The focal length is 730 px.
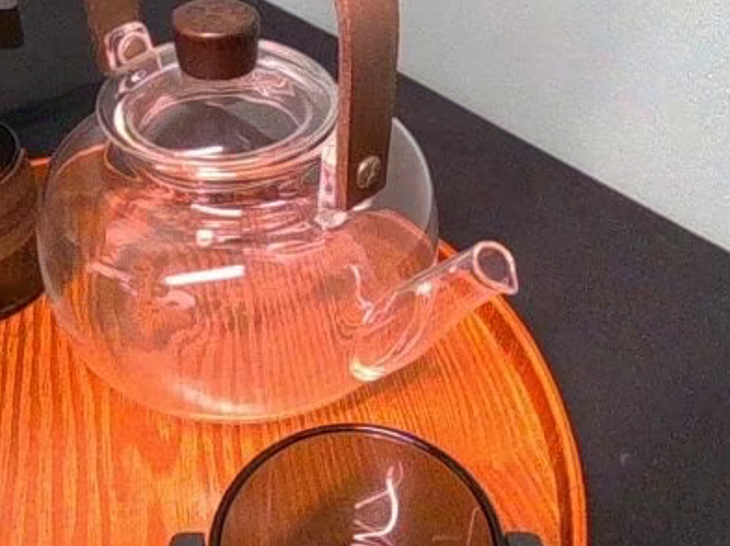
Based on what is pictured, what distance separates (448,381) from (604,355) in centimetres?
6.6

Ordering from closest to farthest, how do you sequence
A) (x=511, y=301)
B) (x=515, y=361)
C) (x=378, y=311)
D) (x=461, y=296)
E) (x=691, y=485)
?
(x=461, y=296) < (x=378, y=311) < (x=691, y=485) < (x=515, y=361) < (x=511, y=301)

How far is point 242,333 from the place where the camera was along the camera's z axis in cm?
22.3

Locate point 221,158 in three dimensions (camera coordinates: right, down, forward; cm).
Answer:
(-4.3, -3.4, 21.9)

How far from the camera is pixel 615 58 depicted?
0.359 m

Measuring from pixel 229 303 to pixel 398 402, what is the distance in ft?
0.266

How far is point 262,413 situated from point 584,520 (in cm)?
10.7

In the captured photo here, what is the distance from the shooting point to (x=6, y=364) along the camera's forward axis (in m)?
0.274

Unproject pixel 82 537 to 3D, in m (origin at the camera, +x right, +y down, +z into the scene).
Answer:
(-0.089, 0.084, 0.220)

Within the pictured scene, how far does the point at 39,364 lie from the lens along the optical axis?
0.275 m

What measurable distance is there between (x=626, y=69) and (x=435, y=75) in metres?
0.131

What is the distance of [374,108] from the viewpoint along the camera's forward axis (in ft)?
0.642

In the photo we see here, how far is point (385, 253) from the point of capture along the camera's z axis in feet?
0.749

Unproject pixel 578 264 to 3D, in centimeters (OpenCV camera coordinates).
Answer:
(9.6, -0.3, 33.5)

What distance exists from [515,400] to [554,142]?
187mm

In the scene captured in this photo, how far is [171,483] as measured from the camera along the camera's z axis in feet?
0.778

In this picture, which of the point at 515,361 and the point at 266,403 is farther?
the point at 515,361

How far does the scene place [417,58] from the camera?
465 mm

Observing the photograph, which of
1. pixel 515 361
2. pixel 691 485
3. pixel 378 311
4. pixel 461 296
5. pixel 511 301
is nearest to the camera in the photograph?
pixel 461 296

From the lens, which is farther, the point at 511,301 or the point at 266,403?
the point at 511,301

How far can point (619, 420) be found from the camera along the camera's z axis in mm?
267

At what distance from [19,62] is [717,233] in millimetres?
428

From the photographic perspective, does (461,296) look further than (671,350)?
No
